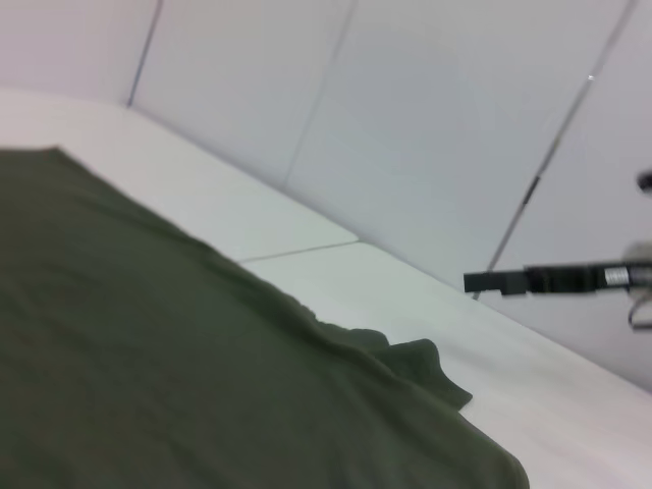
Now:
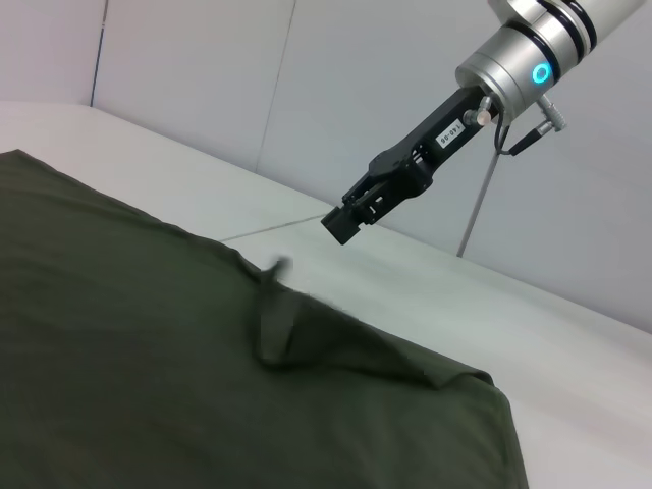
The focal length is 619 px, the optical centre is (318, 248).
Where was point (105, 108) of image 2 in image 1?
[144, 110]
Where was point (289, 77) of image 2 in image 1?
[328, 104]
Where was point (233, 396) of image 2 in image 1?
[250, 424]
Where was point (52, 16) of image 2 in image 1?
[105, 15]
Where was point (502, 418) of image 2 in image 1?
[509, 477]
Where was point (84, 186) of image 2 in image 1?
[119, 189]
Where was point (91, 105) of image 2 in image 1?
[129, 104]
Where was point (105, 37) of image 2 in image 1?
[153, 40]
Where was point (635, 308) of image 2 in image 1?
[644, 376]
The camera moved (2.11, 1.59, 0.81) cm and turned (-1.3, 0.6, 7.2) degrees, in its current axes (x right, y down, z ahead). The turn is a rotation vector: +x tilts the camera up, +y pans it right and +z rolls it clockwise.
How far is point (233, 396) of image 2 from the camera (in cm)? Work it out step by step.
In image 1: (250, 424)
Lens distortion: small
With the camera's turn undone = (250, 424) rotated by (1.3, -0.6, -7.2) degrees = (266, 417)
Parallax in x = 266 − 233 = 33 px
Pixels from centre = 266 − 318 = -52 px
Depth = (focal length × move right − pixels from centre × move ahead) / parallax = (619 × 2.11 − (-52) × 0.81) / 33 = (1306.09 − (-42.12)) / 33 = 1348.21 / 33 = 40.9 cm
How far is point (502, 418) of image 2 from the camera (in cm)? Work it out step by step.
In image 1: (509, 477)
Lens distortion: small
With the camera's turn undone = (509, 477) rotated by (1.3, -0.6, -7.2) degrees = (526, 435)
Parallax in x = 526 − 502 = 24 px
Pixels from centre = 526 − 318 = 208 px
Depth = (focal length × move right − pixels from centre × move ahead) / parallax = (619 × 2.11 − 208 × 0.81) / 24 = (1306.09 − 168.48) / 24 = 1137.61 / 24 = 47.4 cm
